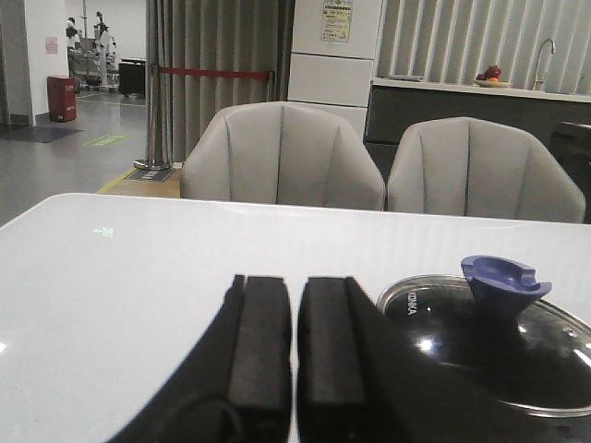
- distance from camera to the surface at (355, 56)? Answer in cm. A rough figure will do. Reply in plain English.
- The range from the camera to the surface at (355, 56) is 310 cm.
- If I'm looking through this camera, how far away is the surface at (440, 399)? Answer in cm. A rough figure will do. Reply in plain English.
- The surface at (440, 399) sits 7 cm from the camera.
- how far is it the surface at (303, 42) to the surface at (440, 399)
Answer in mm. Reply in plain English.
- Going straight from the surface at (303, 42) to the surface at (440, 399) covers 3216 mm.
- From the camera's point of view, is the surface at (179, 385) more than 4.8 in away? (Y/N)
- N
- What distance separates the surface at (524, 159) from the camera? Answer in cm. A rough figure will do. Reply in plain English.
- Measured from the camera, the surface at (524, 159) is 116 cm away.
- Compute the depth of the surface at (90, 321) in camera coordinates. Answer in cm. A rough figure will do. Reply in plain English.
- The surface at (90, 321) has a depth from the camera of 46 cm.
